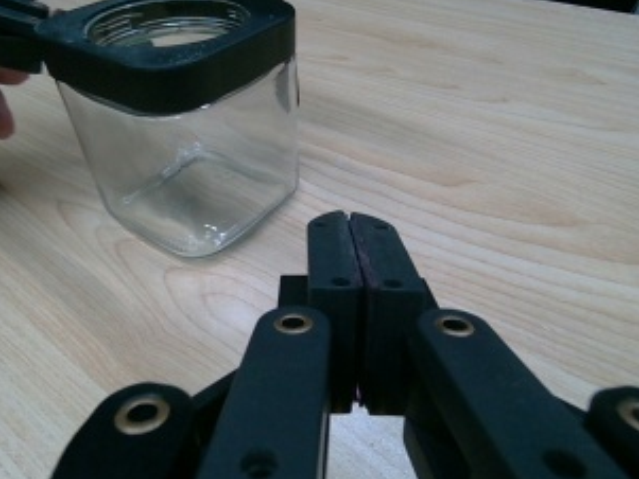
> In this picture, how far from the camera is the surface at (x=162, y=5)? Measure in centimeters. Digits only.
17.7
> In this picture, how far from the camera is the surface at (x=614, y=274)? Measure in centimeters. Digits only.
18.1
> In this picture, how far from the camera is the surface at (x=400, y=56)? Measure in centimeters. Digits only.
34.3
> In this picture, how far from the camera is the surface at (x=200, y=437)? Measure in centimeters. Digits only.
6.0
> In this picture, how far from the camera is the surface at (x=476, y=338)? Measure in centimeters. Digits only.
7.0
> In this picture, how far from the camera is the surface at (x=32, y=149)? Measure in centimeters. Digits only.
24.6
